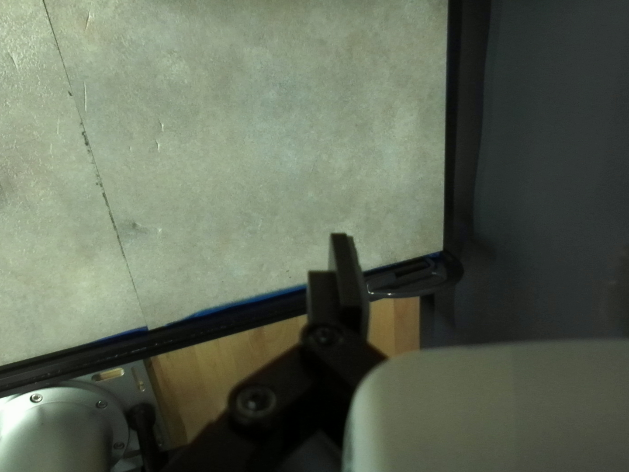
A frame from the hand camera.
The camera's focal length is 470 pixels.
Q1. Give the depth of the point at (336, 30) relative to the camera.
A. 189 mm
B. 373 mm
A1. B. 373 mm

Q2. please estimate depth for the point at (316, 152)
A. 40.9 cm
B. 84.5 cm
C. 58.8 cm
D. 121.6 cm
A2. A. 40.9 cm

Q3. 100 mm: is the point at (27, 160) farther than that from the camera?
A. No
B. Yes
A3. B. Yes

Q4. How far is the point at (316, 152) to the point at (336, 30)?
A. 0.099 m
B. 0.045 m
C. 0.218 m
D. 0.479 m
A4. A. 0.099 m

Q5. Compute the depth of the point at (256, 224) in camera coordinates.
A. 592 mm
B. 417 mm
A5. B. 417 mm

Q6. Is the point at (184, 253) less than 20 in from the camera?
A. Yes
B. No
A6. A. Yes

